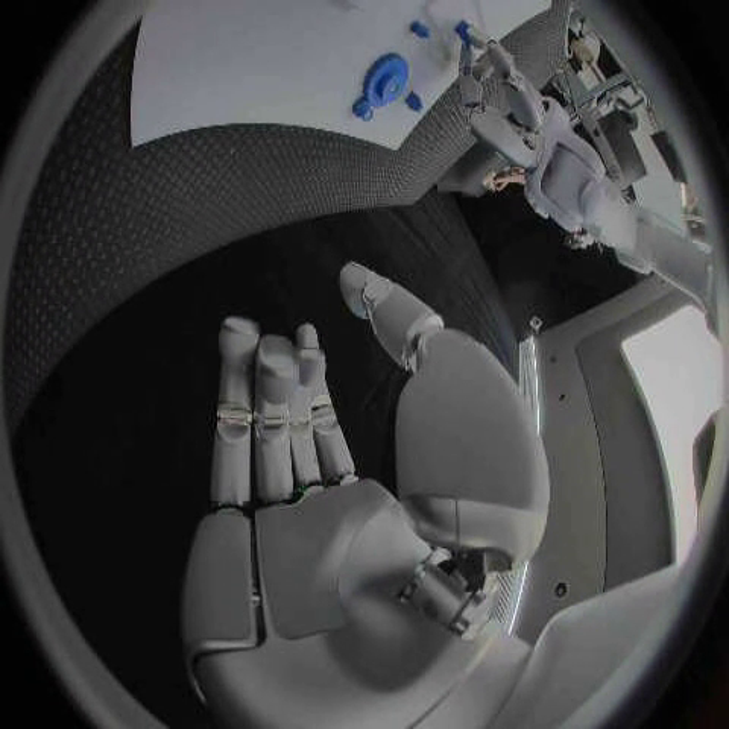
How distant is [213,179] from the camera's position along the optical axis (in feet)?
0.482

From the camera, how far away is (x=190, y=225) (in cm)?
16.5

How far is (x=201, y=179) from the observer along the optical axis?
0.445 feet
